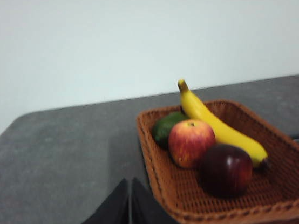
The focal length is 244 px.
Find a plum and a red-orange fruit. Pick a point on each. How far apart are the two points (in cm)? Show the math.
Plum: pixel (226, 170), depth ≈ 28.5 cm
Red-orange fruit: pixel (191, 143), depth ≈ 34.1 cm
Gap in the image plane ≈ 3.7 cm
Depth gap = 34.1 - 28.5 = 5.6 cm
Distance = √(gap in the image plane² + depth gap²) = √(3.7² + 5.6²) = 6.7 cm
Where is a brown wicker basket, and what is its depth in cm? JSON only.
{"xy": [180, 200], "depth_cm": 31.6}
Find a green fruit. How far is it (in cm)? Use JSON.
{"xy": [166, 127], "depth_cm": 41.0}
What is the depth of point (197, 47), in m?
0.708
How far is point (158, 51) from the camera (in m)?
0.700
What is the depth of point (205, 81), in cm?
75.7
